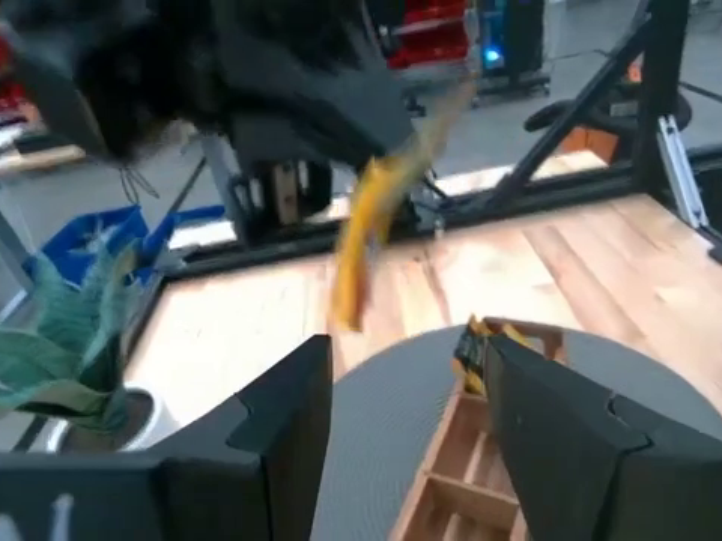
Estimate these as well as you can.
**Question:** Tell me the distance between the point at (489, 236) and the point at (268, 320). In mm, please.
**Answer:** 323 mm or so.

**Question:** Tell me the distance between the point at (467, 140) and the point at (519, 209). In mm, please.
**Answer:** 2740 mm or so.

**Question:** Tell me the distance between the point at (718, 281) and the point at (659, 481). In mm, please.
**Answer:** 589 mm or so.

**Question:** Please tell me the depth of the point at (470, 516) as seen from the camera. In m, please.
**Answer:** Somewhere near 0.350 m.

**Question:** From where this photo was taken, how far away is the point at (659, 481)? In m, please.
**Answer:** Close to 0.052 m.

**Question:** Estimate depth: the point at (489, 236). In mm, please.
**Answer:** Looks like 681 mm.

